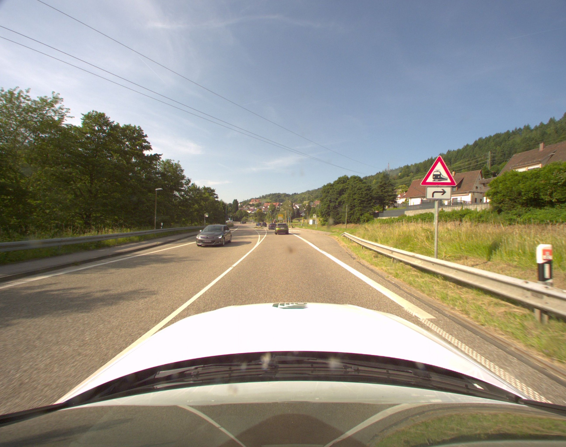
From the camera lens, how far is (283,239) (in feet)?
63.5

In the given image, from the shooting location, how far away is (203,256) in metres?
9.97

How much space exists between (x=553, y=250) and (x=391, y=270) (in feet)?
10.6

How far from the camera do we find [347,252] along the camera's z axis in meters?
10.9

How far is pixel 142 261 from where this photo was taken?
8705mm

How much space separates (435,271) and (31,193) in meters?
25.2

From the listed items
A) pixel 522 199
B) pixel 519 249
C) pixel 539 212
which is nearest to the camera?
pixel 519 249

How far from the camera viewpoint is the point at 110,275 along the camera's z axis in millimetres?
6378

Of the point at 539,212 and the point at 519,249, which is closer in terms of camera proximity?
the point at 519,249

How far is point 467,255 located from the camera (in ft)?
21.2

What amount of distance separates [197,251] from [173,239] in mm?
9036

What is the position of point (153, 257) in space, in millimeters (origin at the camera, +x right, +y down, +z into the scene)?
(-6092, 1605, 9697)

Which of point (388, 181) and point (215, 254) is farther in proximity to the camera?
point (388, 181)

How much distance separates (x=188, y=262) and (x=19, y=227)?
16.7m

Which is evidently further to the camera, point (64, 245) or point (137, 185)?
point (137, 185)

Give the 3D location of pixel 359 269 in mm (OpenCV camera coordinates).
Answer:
(2324, 1478, 6743)

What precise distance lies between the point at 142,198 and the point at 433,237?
25.9 metres

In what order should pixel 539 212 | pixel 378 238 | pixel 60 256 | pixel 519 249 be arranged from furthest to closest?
1. pixel 539 212
2. pixel 378 238
3. pixel 60 256
4. pixel 519 249

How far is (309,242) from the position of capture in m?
16.6

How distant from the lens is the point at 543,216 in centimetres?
2200

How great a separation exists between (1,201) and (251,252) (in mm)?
18698

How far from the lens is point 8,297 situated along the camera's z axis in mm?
4469

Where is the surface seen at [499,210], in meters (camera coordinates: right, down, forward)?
(28.32, -1.56, 28.15)
